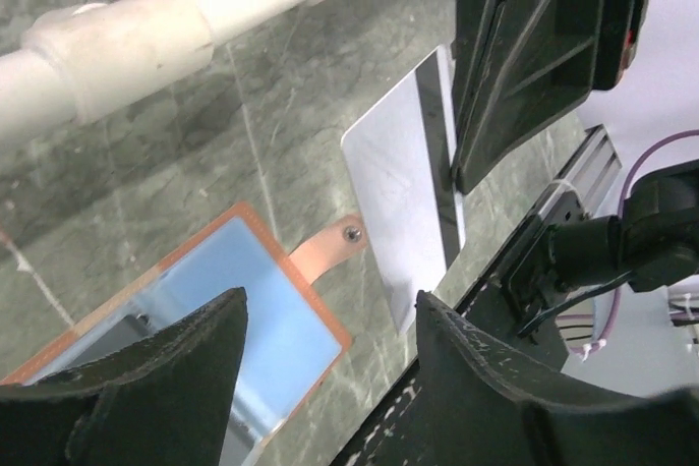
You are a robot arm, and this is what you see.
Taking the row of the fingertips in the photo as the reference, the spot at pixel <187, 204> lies above it.
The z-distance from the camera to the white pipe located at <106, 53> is 6 inches.
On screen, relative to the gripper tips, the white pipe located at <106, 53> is higher.
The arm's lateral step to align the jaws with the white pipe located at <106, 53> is 3 inches to the left.
